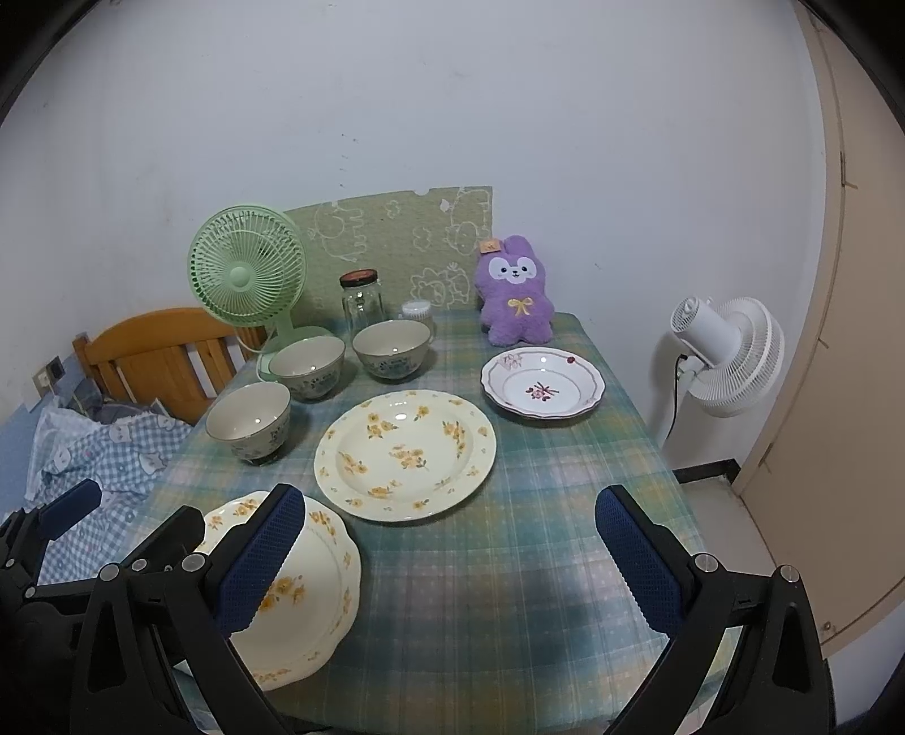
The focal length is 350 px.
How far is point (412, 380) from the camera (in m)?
0.554
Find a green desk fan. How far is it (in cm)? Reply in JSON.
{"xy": [246, 256], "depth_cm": 44.1}
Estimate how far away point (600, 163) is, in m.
0.560
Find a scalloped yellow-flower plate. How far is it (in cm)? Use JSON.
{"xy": [309, 608], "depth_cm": 24.5}
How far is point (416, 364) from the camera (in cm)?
52.4
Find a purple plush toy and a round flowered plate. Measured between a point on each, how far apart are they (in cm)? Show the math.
Purple plush toy: pixel (510, 279), depth ~ 60.3 cm
Round flowered plate: pixel (403, 455), depth ~ 40.9 cm
Offset in the image plane ~ 32.1 cm
Depth offset = 60.3 - 40.9 = 19.4 cm
Total distance = sqrt(offset in the image plane**2 + depth offset**2) = sqrt(32.1**2 + 19.4**2) = 37.5 cm
